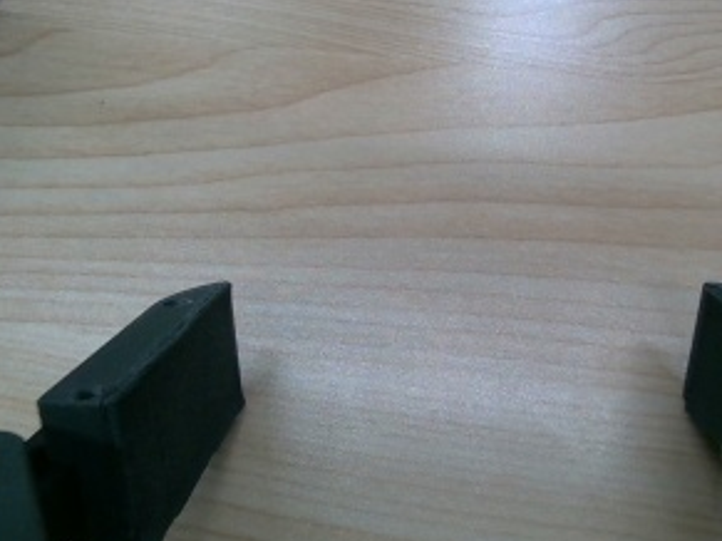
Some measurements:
### which one closer to camera, the surface at (x=244, y=83) or the surface at (x=581, y=331)?
the surface at (x=581, y=331)

### Identify the one closer to the camera: the surface at (x=507, y=85) or the surface at (x=343, y=415).
the surface at (x=343, y=415)

### Is the surface at (x=296, y=304) less than 20 centimetres from the camera?
yep

### Depth to the surface at (x=549, y=199), please.
11.7 centimetres

### Camera distance of the surface at (x=306, y=403)?
10.2 centimetres

### Judging from the image, how far is the surface at (x=296, y=304) from the surface at (x=581, y=331)?
5.7 centimetres

